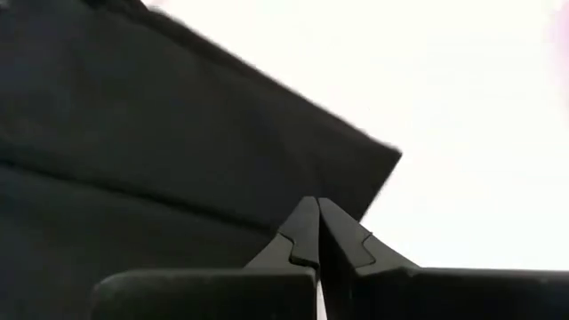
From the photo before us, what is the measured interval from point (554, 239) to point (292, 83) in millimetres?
199

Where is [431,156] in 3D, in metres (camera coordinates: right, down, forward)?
(0.097, -0.003, 0.191)

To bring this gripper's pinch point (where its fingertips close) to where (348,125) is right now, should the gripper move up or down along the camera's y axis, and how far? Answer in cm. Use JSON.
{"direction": "up", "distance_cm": 4.5}

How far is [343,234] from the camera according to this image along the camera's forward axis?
7.4 centimetres

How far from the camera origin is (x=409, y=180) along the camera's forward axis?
0.186 meters

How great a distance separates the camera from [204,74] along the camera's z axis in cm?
24.0

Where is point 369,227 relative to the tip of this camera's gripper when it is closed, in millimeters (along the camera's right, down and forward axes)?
(41, 22, 67)

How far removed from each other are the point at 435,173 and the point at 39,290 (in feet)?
0.872

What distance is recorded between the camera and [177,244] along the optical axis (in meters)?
0.192

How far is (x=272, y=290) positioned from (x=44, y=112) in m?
0.264

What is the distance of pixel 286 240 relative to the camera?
0.230ft

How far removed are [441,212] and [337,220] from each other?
12.1cm

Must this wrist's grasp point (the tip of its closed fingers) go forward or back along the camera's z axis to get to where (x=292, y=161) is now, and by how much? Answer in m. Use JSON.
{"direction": "forward", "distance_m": 0.099}

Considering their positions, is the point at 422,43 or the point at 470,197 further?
the point at 422,43

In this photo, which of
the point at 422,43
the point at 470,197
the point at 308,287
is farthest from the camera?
the point at 422,43

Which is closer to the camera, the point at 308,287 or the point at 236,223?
the point at 308,287

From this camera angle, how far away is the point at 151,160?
212 mm

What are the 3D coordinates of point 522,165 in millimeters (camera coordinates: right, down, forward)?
(147, 3, 177)

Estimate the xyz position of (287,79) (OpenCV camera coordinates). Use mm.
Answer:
(1, -70, 248)

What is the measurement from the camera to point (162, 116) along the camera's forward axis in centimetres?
22.5

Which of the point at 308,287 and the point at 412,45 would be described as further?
the point at 412,45

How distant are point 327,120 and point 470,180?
0.336 ft

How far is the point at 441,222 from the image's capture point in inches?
6.70

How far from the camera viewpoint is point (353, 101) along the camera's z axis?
0.735 feet

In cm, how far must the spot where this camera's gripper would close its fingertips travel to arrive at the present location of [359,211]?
8.3

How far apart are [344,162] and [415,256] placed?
0.073m

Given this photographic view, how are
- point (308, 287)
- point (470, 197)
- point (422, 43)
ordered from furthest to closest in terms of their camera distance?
point (422, 43)
point (470, 197)
point (308, 287)
